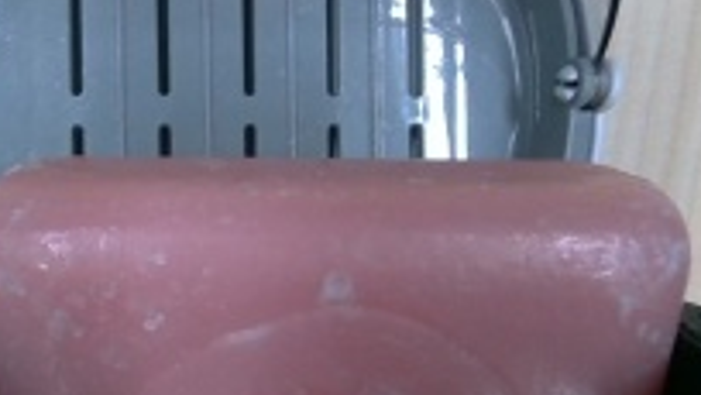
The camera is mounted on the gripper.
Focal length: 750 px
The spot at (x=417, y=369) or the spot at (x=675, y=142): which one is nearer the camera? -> The spot at (x=417, y=369)
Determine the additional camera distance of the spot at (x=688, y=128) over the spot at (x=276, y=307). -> ~0.142m
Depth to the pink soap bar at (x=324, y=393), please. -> ~0.071m
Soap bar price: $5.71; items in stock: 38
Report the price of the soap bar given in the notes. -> The soap bar costs $5.71.
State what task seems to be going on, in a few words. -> Likely moving soap to or from a dish.
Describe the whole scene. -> A pink bar with rounded corners, which looks like soap, fills the lower part of the view. Behind it is a grey, shiny tray with rows of dark slots, and a pale wood-like surface shows at the right. A bit of something black is visible at the lower right edge.
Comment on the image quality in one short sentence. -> The image is soft and slightly blurry, with bright glare on the shiny grey surface.
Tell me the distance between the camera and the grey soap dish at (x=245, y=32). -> ~0.148m
